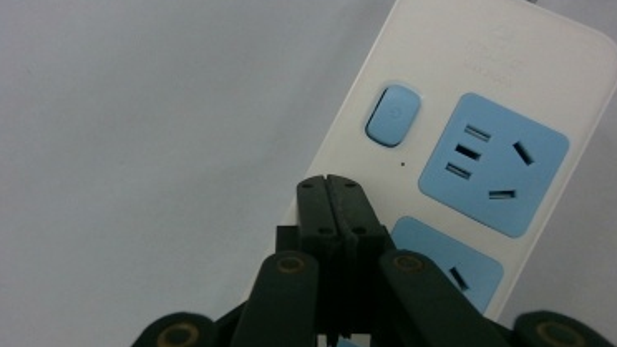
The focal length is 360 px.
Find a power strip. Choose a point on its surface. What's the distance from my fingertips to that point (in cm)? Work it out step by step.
Where the fingertips would meet: pixel (329, 201), depth ≈ 11.2 cm
Power strip: pixel (483, 87), depth ≈ 10.8 cm
Forward = object depth - fingertip depth = 10.8 - 11.2 = -0.4 cm
Right of the fingertips ≈ 4.6 cm
Down from the fingertips ≈ -3.5 cm
Total distance = √(forward² + right² + down²) = √((-0.4)² + 4.6² + (-3.5)²) = 5.8 cm
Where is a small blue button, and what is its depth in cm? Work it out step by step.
Pixel: (395, 112)
Opposite edges: (380, 143), (407, 88)
Size in pixels = √((407 - 380)² + (143 - 88)²) = 61 px
Actual size ≈ 1.9 cm
Depth = focal length · actual size / size in pixels = 360 · 1.9 / 61 = 11.2 cm
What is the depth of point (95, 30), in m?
0.155
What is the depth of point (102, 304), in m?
0.147
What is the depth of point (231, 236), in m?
0.144
